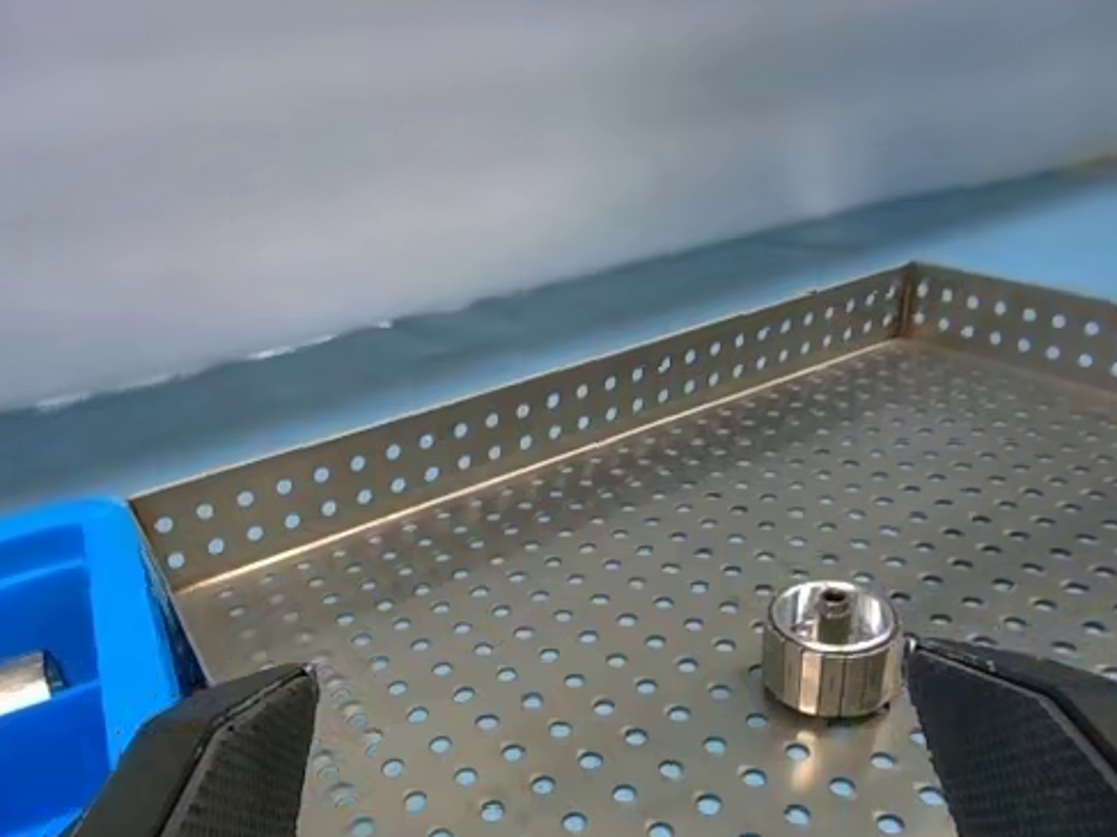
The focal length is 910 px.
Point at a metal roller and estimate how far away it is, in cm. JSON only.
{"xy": [831, 640], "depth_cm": 24.5}
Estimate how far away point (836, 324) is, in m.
0.446
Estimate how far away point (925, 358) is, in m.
0.444
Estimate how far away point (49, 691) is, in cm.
23.3
